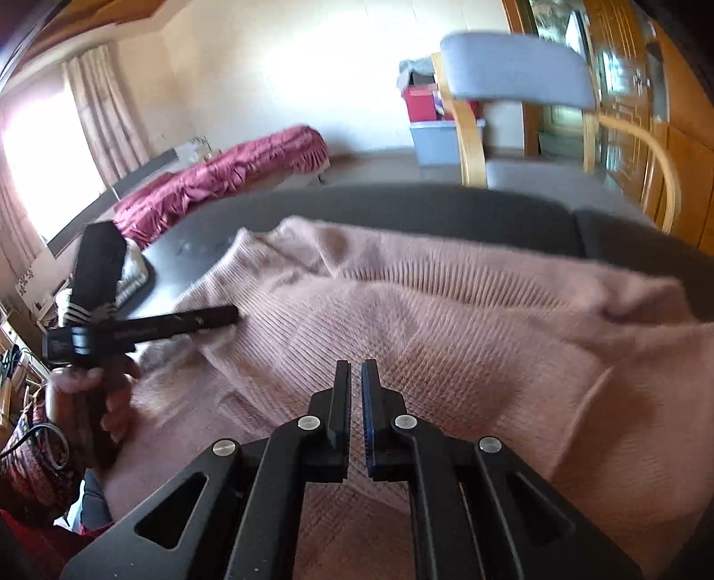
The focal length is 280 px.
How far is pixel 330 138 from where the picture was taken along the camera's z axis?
2.36m

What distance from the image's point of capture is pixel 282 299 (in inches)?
8.15

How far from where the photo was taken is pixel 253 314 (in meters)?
0.21

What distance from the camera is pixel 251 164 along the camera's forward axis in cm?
128.5

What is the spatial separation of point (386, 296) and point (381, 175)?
6.678 feet

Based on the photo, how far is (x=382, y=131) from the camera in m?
2.15

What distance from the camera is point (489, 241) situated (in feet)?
0.81

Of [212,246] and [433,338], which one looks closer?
[433,338]

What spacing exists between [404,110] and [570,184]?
1.98 meters

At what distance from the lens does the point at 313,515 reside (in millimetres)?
102

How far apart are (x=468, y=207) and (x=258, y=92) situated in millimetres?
2945

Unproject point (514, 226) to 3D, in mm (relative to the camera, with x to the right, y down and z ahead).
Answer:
(177, -78, 254)

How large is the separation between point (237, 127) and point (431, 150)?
86.43 inches

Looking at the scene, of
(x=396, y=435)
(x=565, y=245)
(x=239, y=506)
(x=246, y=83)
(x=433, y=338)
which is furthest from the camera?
(x=246, y=83)

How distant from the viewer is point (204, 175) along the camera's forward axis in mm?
1091

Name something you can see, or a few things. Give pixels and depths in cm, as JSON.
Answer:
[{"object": "crimson blanket", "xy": [223, 179], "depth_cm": 114.1}, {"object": "sweater", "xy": [446, 321], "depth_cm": 14.2}]

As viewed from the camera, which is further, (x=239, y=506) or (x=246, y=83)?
(x=246, y=83)

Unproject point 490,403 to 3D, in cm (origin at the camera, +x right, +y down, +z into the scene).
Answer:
(6.2, 4.8, 10.6)
